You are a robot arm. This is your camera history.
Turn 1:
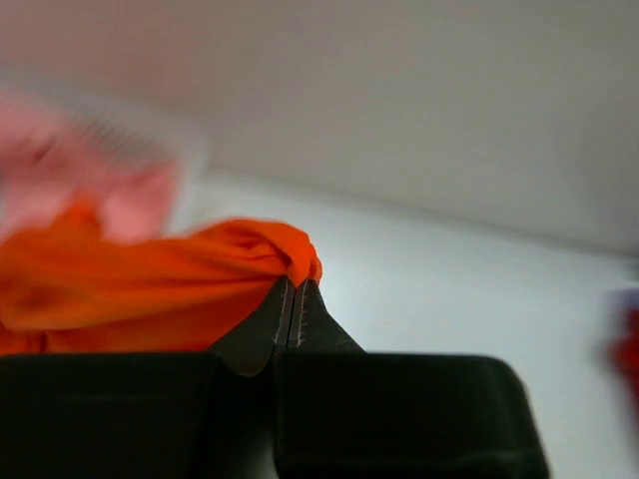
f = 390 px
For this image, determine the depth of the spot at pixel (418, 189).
515 millimetres.
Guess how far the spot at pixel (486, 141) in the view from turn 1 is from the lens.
410 millimetres.
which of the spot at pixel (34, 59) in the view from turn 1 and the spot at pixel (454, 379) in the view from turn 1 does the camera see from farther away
The spot at pixel (34, 59) in the view from turn 1.
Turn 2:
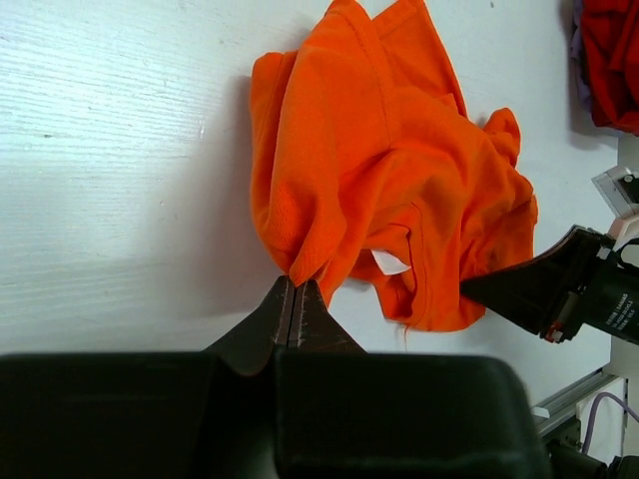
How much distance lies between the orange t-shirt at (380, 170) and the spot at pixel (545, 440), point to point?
502 millimetres.
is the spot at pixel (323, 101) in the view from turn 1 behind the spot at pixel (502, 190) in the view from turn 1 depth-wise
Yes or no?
No.
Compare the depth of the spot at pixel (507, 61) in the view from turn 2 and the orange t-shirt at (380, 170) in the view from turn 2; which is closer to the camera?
The orange t-shirt at (380, 170) in the view from turn 2.
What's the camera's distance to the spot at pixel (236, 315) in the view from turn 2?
258 millimetres.
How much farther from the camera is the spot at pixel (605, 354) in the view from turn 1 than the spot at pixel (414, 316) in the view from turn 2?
213 millimetres.
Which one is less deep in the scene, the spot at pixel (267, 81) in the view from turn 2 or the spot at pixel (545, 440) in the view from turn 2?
The spot at pixel (267, 81) in the view from turn 2.
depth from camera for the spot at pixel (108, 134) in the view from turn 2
209 millimetres.
